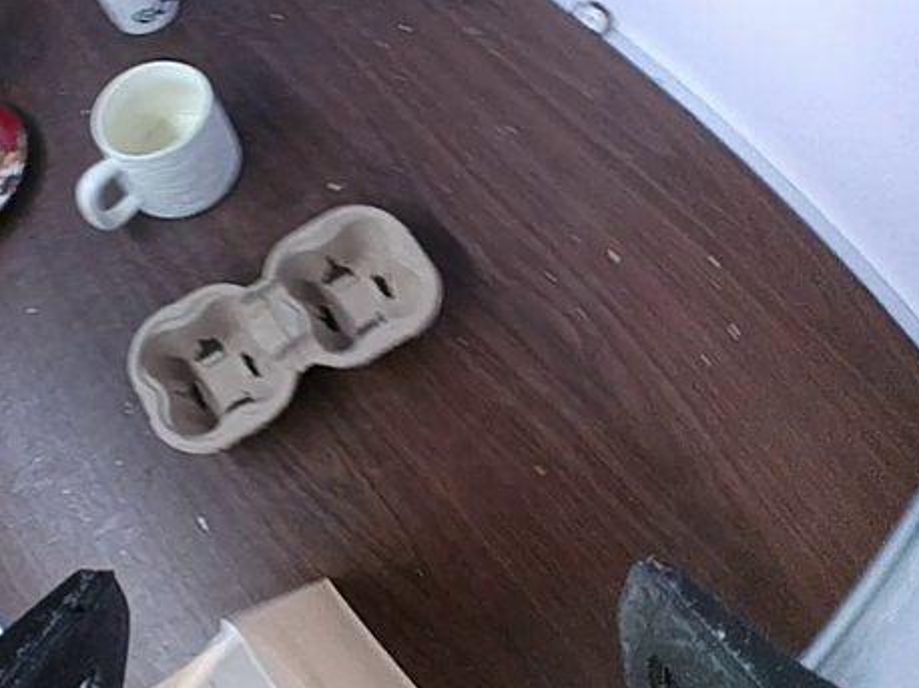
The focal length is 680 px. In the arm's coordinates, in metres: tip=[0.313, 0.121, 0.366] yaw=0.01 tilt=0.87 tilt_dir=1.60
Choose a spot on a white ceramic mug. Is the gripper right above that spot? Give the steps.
White ceramic mug: at (199, 149)
Going straight down, the gripper lands at: (391, 572)
Error right in the image ≈ -0.130 m
Error up in the image ≈ 0.287 m
Image right, in the arm's axes = (cos(yaw), sin(yaw)) = (cos(0.01), sin(0.01)) = (1.000, 0.010)
Image up, in the arm's axes = (-sin(yaw), cos(yaw)) = (-0.010, 1.000)
Move = error right × image right + error up × image up = -0.130 × (1.000, 0.010) + 0.287 × (-0.010, 1.000) = (-0.133, 0.286) m
Goal = tip + move = (0.313, 0.121) + (-0.133, 0.286) = (0.180, 0.407) m
Distance to move = √((-0.133)² + 0.286²) = 0.315 m
Lined up (within 0.02 m)? 0.315 ≥ 0.02, so no
